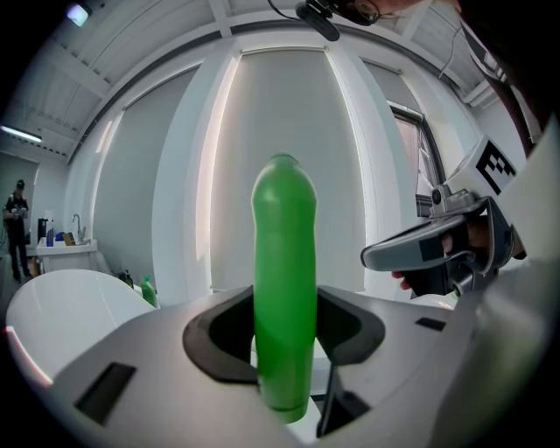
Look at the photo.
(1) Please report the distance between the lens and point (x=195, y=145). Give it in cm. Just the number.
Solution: 47.9
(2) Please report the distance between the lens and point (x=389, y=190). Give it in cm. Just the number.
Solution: 41.4
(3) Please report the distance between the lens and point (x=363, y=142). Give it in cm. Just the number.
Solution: 52.9
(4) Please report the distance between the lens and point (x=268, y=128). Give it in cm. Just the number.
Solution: 60.5
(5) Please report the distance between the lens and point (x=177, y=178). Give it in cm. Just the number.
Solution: 45.5
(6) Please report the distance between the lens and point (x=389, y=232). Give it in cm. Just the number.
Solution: 42.0
